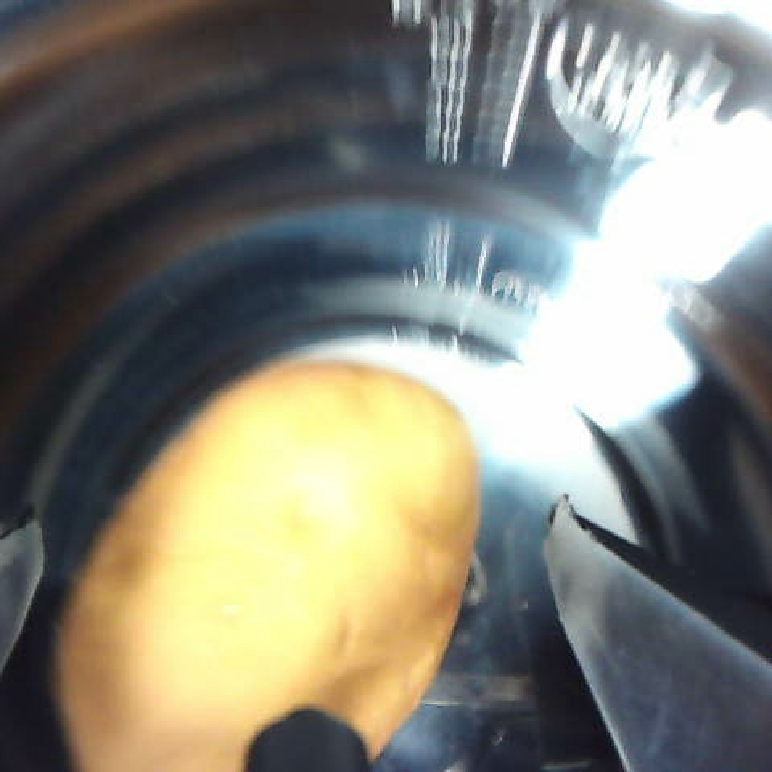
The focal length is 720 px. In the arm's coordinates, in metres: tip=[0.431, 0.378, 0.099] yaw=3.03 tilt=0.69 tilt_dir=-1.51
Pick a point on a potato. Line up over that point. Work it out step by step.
Potato: pixel (283, 549)
Where the gripper would land: (295, 523)
Error right in the picture ~ 0.003 m
Error up in the picture ~ -0.007 m
Picture right, in the arm's axes = (cos(yaw), sin(yaw)) = (cos(3.03), sin(3.03)) = (-0.994, 0.111)
Picture up, in the arm's axes = (-sin(yaw), cos(yaw)) = (-0.111, -0.994)
Move = error right * picture right + error up * picture up = 0.003 * (-0.994, 0.111) + (-0.007) * (-0.111, -0.994) = (-0.002, 0.007) m
Target = tip + move = (0.431, 0.378) + (-0.002, 0.007) = (0.429, 0.385) m
Length of the move = sqrt((-0.002)**2 + 0.007**2) = 0.007 m
Lined up before the move (within 0.02 m)? 0.007 < 0.02, so yes
